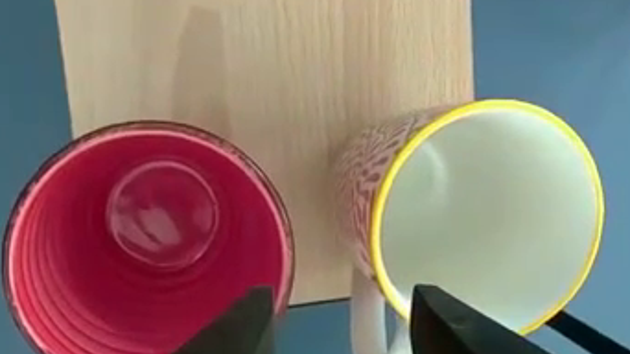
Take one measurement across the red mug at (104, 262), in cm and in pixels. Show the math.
True span: about 8.4 cm
Edge pixels: (11, 312), (264, 179)
Span in the image = sqrt((264 - 11)^2 + (312 - 179)^2) = 286 px
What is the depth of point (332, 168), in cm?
28.9
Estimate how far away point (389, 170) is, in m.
0.19
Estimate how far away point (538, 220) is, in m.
0.22
